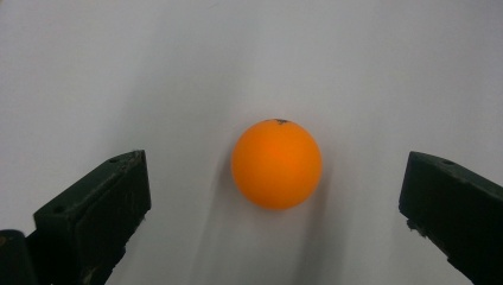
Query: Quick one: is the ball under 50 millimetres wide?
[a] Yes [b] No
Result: a
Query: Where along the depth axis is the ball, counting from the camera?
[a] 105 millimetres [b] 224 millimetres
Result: a
